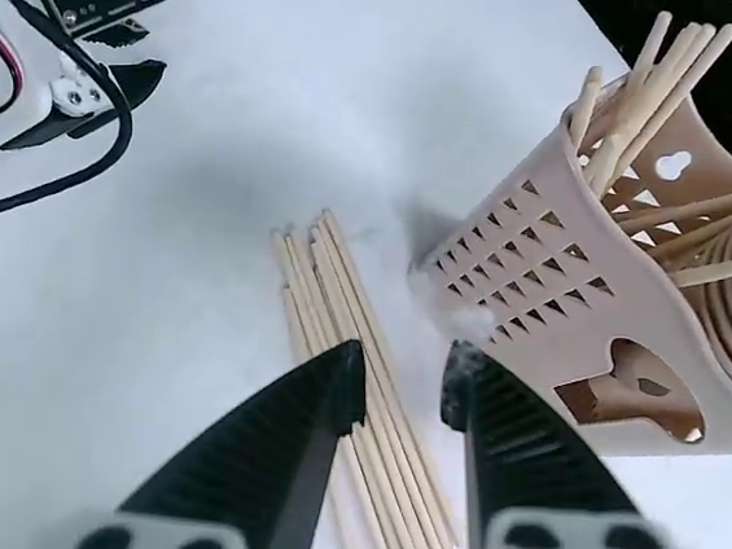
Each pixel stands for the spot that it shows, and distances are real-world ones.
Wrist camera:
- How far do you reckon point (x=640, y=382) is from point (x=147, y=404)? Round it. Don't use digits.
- Twenty-two centimetres.
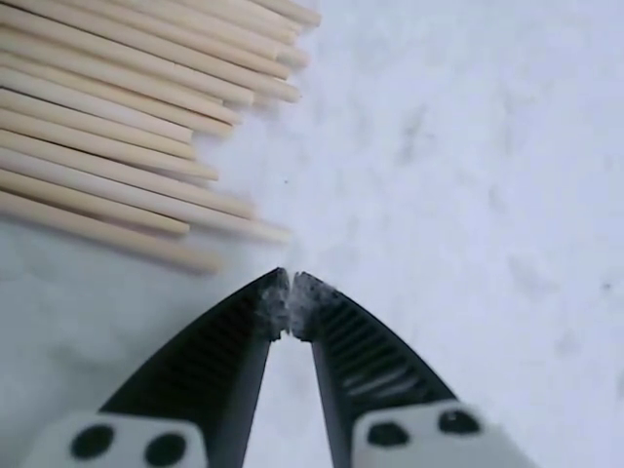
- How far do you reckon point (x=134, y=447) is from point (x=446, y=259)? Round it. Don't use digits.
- Thirteen centimetres.
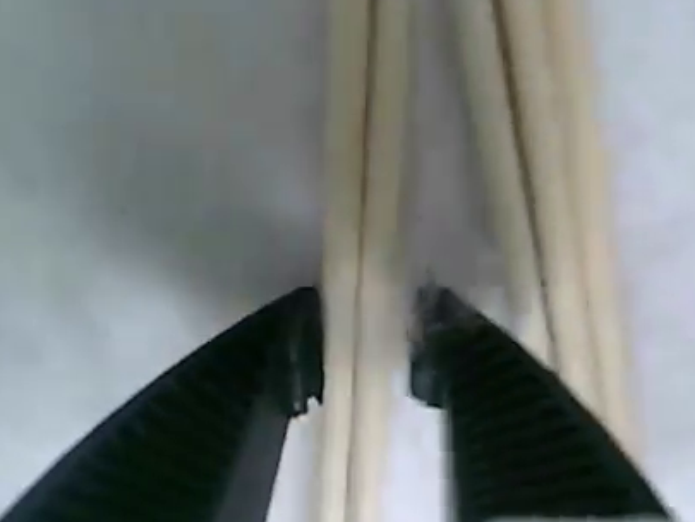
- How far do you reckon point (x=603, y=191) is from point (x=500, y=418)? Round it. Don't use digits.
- Five centimetres.
